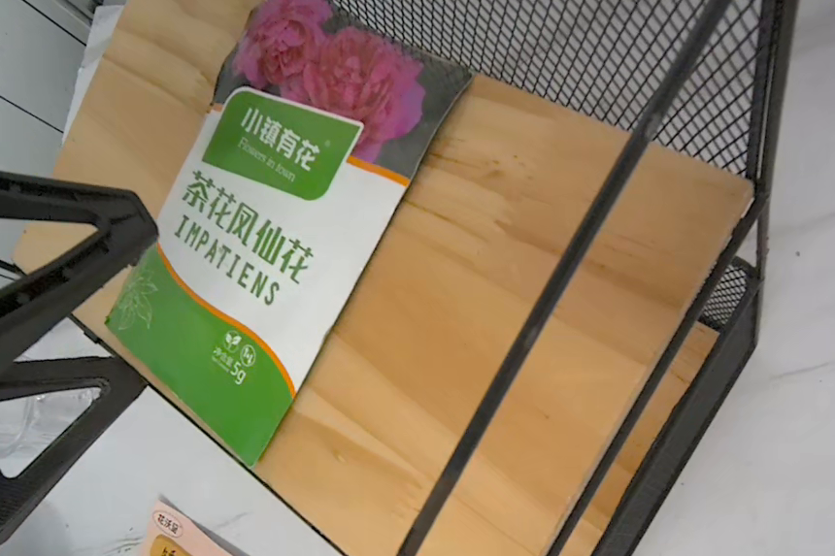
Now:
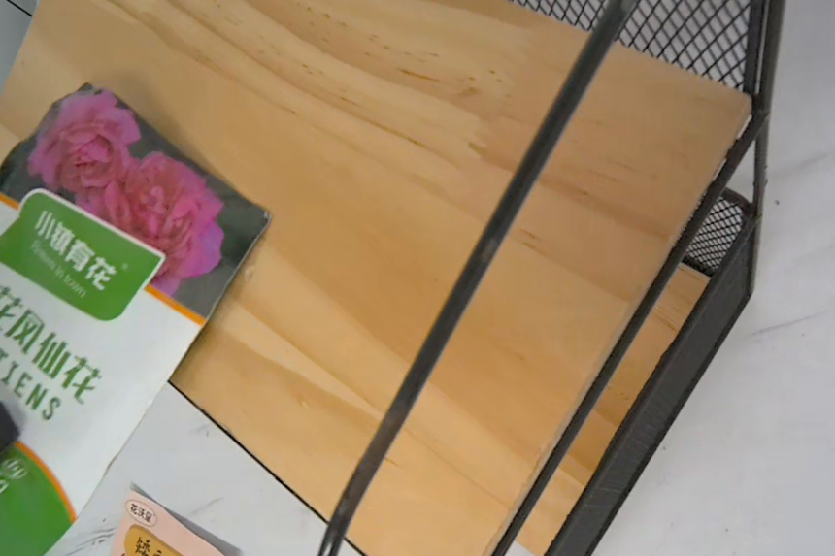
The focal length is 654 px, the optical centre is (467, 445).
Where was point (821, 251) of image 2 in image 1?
out of view
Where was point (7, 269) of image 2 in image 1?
moved
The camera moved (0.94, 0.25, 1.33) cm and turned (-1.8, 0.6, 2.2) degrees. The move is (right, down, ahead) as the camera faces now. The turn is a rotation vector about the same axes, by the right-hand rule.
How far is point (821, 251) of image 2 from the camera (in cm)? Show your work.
Same point in image 1: out of view, so can't triangulate
Depth ≈ 30.2 cm
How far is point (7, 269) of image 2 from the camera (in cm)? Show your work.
Same point in image 1: it moved, so can't triangulate
Depth ≈ 22.5 cm
